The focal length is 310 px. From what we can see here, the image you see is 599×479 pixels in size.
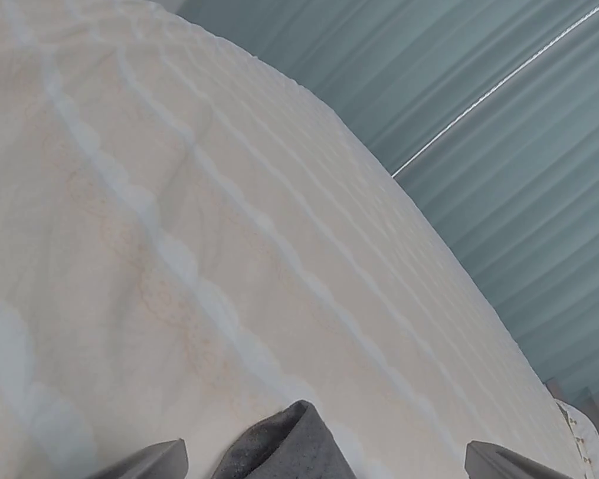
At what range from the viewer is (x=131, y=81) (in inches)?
8.23

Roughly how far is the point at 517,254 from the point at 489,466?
143.2 cm

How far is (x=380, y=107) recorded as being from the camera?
4.334 ft

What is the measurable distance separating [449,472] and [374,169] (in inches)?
29.25

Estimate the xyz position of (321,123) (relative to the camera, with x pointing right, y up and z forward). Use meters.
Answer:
(0.045, 0.256, 0.670)

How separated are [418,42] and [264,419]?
1.543 meters

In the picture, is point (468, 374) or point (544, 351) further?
point (544, 351)

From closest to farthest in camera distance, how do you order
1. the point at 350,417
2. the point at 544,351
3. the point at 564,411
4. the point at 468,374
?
1. the point at 350,417
2. the point at 468,374
3. the point at 564,411
4. the point at 544,351

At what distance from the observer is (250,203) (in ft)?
0.675

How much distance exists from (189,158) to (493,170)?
1340 millimetres

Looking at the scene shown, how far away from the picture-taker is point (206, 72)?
346mm

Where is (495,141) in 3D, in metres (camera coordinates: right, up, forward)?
(0.806, 0.443, 1.146)

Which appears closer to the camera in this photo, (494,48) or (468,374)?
(468,374)

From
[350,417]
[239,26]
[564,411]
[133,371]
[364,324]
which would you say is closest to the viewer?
[133,371]

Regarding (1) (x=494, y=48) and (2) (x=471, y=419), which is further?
(1) (x=494, y=48)

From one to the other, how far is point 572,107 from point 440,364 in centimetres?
140.9

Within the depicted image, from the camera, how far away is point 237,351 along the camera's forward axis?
11.6cm

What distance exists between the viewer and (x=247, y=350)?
120 millimetres

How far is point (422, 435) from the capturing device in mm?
156

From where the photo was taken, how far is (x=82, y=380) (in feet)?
0.233

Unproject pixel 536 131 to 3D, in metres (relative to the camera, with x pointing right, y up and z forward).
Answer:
(0.964, 0.497, 1.060)

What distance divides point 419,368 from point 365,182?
1.345 ft

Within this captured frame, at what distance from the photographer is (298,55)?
1438 mm
